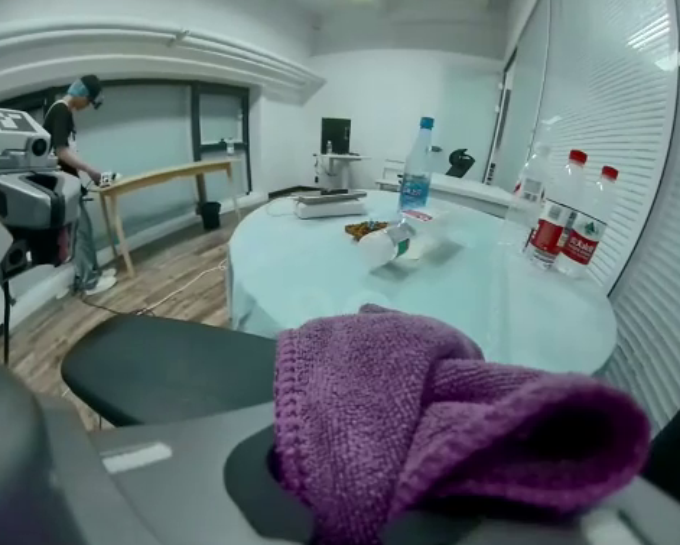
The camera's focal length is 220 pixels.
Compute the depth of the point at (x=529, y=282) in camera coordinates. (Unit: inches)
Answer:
Approximately 10.5 in
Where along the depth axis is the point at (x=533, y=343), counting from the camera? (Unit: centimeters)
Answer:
Approximately 16.3 cm
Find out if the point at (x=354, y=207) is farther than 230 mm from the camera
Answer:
Yes
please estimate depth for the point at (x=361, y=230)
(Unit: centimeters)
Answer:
Approximately 37.5 cm
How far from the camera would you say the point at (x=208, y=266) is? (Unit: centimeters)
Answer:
Approximately 175.1 cm
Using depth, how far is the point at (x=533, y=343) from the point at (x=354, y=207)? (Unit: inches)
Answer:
Approximately 16.7 in
